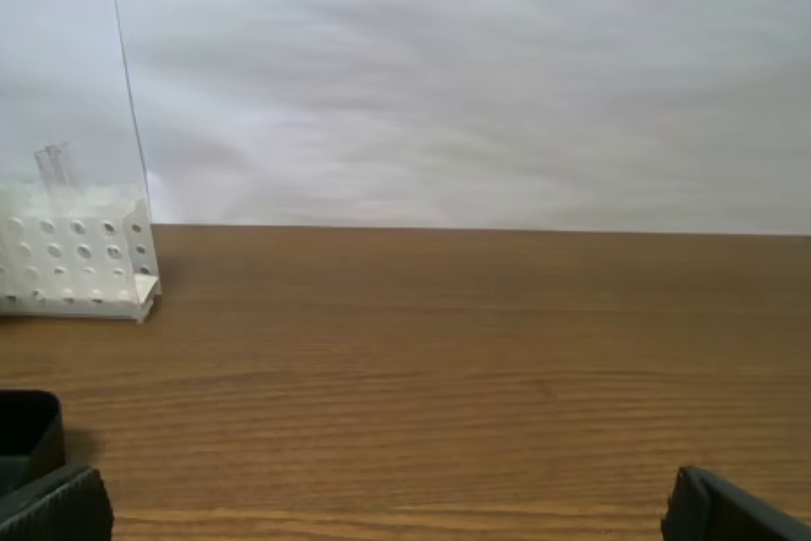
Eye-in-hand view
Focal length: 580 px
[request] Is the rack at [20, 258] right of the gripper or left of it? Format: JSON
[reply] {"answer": "left"}
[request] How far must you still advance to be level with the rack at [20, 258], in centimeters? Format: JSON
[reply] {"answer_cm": 32.3}
